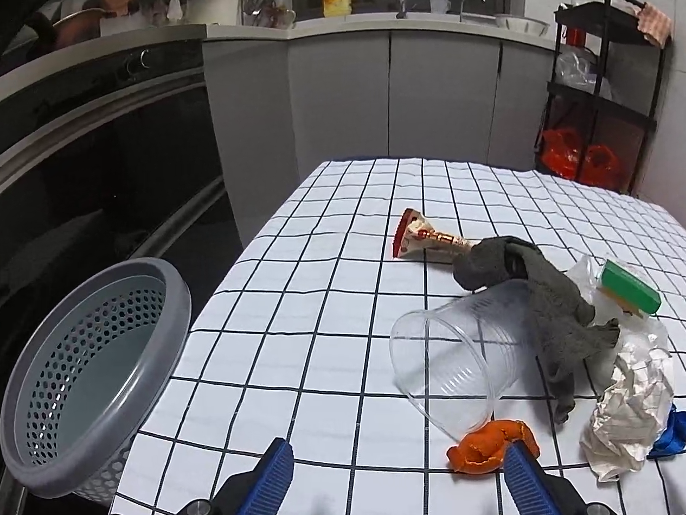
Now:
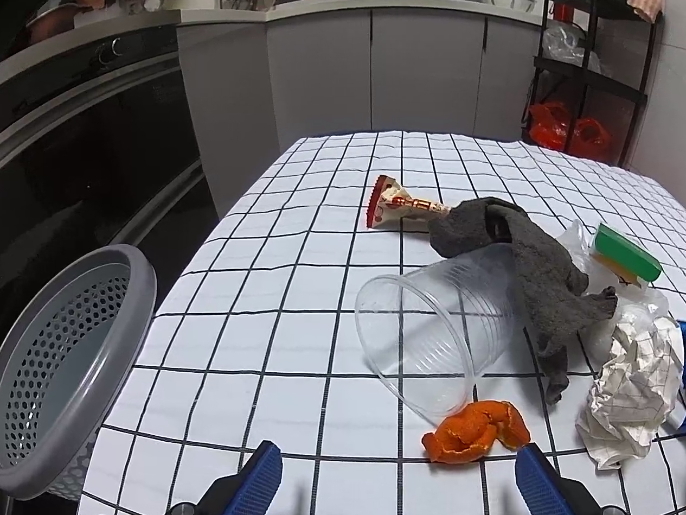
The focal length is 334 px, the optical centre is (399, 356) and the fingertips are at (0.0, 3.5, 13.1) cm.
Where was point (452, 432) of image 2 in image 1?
[474, 446]
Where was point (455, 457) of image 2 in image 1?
[476, 468]
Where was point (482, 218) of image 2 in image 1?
[502, 255]
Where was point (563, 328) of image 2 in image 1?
[570, 357]
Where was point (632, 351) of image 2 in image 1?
[629, 378]
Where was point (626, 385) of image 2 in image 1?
[623, 407]
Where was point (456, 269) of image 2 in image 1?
[477, 303]
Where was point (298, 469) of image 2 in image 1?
[334, 477]
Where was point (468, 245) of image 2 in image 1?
[488, 280]
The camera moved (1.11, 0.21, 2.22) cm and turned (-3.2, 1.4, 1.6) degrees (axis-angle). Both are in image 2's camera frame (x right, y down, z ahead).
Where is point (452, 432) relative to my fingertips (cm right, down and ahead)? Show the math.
Same point in image 1: (474, 446)
Lens distortion: too large to triangulate
Estimated depth ≈ 13.8 cm
Right of the camera = (x − centre x) × depth / focal length = (452 − 399) × 13.8 / 334 = 2.2 cm
Down from the camera = (y − centre y) × depth / focal length = (432 − 356) × 13.8 / 334 = 3.1 cm
Offset = (right, down, depth) − fingertips = (2.2, 3.1, 13.8) − (0.0, 3.5, 13.1) = (2.2, -0.4, 0.7) cm
Would closing now pinch that exact spot? maybe
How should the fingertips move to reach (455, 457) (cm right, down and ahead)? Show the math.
Same point in image 1: (476, 468)
Lens distortion: too large to triangulate
Estimated depth ≈ 13.8 cm
Right of the camera ≈ 2.4 cm
Down from the camera ≈ 4.4 cm
Offset = (right, down, depth) − fingertips = (2.4, 4.4, 13.8) − (0.0, 3.5, 13.1) = (2.4, 0.9, 0.7) cm
Would closing now pinch that exact spot? maybe
